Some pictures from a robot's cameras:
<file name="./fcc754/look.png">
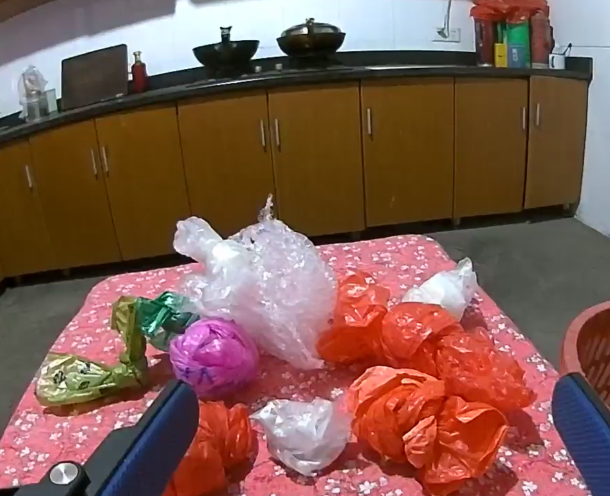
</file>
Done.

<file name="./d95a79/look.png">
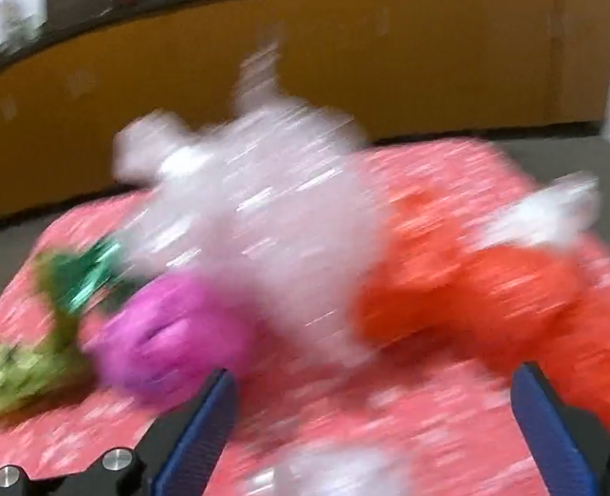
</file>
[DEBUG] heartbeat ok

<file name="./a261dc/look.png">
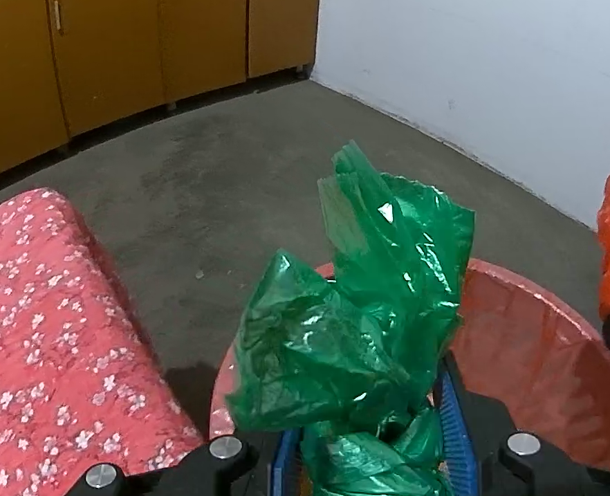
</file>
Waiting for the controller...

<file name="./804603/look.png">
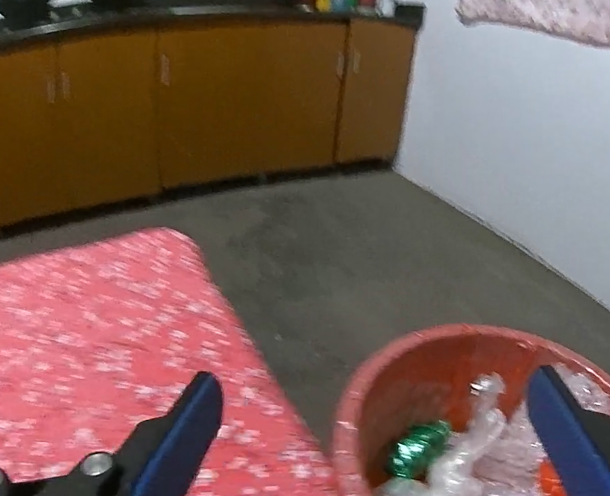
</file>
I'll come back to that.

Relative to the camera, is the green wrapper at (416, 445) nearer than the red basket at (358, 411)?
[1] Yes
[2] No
2

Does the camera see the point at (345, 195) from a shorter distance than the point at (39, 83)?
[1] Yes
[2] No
2

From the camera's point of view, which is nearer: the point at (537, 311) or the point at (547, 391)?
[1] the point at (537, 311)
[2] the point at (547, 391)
2

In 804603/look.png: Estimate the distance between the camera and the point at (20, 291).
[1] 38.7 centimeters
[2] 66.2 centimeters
1

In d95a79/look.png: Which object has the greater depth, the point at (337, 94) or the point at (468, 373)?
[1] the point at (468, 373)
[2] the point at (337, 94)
2

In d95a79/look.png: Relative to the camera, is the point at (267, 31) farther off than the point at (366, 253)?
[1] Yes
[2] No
1

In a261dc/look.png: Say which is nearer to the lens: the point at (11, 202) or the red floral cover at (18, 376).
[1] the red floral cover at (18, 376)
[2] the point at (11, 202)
1

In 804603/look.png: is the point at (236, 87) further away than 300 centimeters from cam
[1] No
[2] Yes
1

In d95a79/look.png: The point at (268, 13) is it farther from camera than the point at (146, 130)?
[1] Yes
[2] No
1

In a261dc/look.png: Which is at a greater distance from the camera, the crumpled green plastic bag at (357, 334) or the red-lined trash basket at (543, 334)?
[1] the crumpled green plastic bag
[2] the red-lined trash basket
2

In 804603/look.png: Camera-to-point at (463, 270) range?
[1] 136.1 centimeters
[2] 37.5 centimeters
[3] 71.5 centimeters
1

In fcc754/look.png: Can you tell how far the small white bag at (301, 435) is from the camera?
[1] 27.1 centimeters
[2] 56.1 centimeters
1

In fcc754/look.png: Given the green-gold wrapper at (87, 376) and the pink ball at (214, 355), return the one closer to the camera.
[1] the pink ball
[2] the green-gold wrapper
1

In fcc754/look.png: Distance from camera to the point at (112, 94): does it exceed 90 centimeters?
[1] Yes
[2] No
1

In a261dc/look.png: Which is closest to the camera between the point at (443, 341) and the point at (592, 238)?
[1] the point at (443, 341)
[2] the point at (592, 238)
1

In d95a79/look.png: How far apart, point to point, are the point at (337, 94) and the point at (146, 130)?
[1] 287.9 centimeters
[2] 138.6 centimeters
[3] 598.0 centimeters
2

